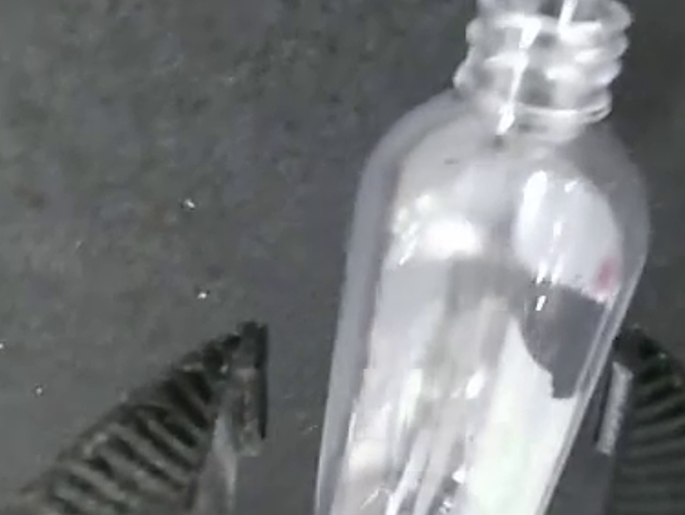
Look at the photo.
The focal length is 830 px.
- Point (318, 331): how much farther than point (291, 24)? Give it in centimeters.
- 3.4 centimeters
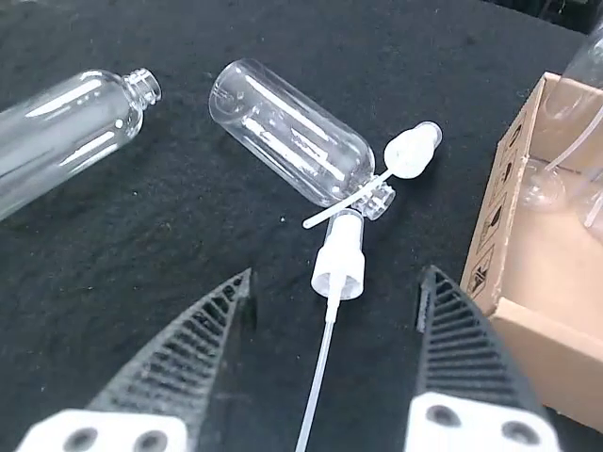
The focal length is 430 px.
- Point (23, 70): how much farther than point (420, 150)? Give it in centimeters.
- 4.4 centimeters
